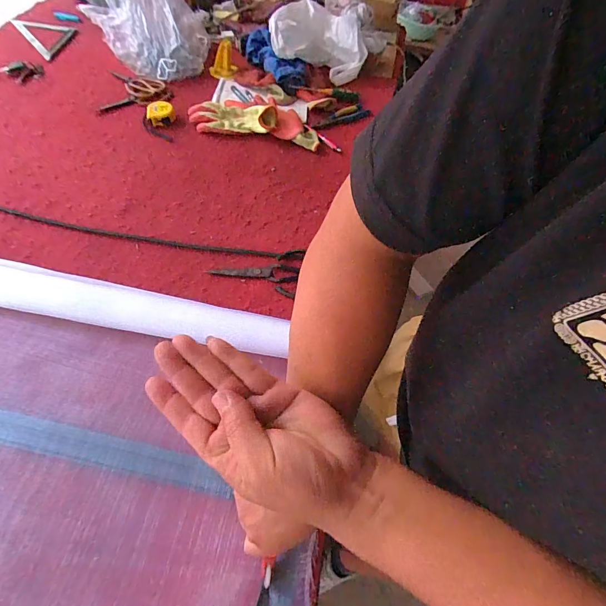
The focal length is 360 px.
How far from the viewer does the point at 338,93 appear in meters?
1.077

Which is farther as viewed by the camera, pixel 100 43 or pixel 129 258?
pixel 100 43

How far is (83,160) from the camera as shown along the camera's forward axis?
0.845m

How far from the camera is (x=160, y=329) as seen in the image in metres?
0.588

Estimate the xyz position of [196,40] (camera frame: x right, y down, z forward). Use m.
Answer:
(-0.343, -0.847, 1.163)

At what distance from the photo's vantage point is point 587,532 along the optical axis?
258 mm

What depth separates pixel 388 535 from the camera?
0.834 feet

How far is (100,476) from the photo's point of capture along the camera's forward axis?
19.11 inches

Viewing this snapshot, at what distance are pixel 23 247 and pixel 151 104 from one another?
508 millimetres

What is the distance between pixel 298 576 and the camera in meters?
0.437

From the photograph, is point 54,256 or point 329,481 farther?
point 54,256

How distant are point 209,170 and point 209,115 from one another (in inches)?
7.18

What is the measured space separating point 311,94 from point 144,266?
721mm

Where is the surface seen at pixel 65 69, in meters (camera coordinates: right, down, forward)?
(-0.668, -0.659, 1.017)

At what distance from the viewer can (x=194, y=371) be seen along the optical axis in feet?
0.968

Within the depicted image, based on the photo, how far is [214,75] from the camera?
114.3 cm

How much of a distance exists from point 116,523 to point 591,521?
1.661ft

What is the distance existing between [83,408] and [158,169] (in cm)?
57.9

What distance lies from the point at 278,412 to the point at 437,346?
182mm

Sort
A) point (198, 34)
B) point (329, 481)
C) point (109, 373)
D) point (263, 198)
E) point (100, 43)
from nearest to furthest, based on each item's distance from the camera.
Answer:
point (329, 481) → point (109, 373) → point (263, 198) → point (100, 43) → point (198, 34)

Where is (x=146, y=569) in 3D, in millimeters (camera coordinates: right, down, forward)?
(-192, 326, 442)

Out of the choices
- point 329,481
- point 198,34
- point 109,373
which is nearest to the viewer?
point 329,481
